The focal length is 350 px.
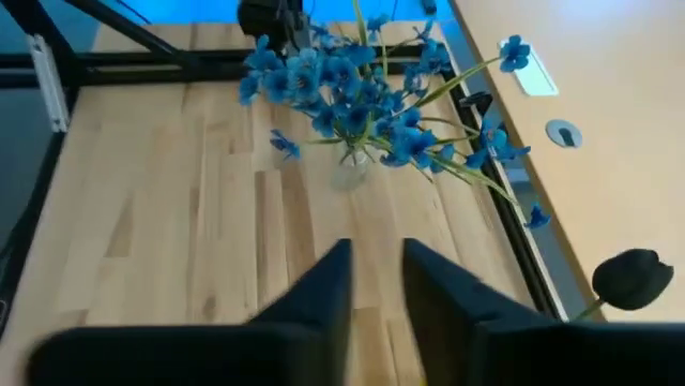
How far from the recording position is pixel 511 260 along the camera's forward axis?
0.560 metres

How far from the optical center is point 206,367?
36 mm

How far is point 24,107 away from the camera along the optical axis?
0.623 metres

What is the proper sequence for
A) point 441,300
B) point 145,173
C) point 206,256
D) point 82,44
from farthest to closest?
point 82,44 → point 145,173 → point 206,256 → point 441,300

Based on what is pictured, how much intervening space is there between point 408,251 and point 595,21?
117.9cm

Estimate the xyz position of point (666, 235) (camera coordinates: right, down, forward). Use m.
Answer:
(0.564, 0.074, 0.615)

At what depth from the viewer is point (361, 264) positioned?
0.534 m

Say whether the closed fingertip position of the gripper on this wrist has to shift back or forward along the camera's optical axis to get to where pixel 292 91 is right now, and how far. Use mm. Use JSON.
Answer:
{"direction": "forward", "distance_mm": 219}

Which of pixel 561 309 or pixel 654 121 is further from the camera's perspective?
pixel 654 121

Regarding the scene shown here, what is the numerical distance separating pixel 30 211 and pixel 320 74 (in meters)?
0.516

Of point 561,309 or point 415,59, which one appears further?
point 415,59

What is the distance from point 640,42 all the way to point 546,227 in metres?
0.687

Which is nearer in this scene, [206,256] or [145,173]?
[206,256]

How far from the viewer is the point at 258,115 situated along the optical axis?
66.4 centimetres

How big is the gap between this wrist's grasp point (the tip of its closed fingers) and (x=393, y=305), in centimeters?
42.6

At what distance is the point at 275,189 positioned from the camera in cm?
58.5

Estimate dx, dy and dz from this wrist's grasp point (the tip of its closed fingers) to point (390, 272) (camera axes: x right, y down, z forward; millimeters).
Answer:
(51, 102, 422)

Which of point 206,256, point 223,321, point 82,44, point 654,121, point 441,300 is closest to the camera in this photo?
point 441,300

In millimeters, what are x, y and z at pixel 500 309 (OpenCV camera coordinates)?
(28, 21, 63)

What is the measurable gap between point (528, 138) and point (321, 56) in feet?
1.765

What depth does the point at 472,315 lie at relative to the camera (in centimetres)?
6.1

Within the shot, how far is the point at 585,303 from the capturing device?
1.817 feet

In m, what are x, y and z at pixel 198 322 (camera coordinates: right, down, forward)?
(-0.205, 0.174, 0.469)

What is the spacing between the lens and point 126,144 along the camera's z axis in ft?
1.977

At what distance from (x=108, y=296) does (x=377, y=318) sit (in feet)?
1.224

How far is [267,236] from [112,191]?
261 millimetres

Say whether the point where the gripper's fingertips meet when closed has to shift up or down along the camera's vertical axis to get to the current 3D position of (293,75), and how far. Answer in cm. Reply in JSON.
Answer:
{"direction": "up", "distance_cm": 12.7}
